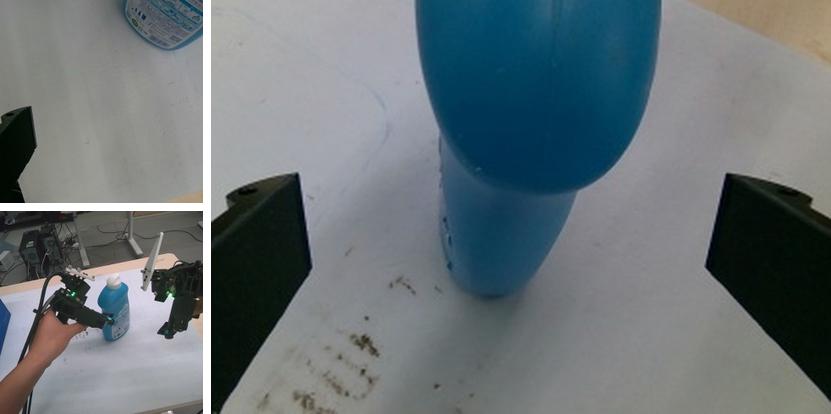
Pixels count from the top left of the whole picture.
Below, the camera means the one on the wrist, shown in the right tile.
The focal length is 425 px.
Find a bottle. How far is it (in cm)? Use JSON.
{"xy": [535, 100], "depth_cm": 8.0}
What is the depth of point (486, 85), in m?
0.08
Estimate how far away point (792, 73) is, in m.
0.28
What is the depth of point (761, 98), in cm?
27.2
